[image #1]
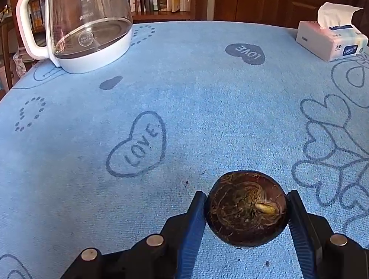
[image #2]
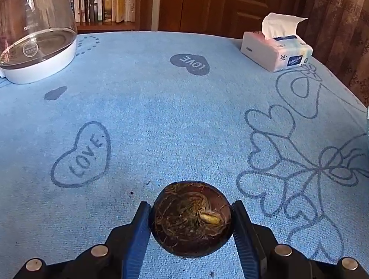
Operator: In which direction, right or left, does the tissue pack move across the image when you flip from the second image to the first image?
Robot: right
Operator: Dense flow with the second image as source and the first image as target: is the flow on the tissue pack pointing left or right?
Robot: right
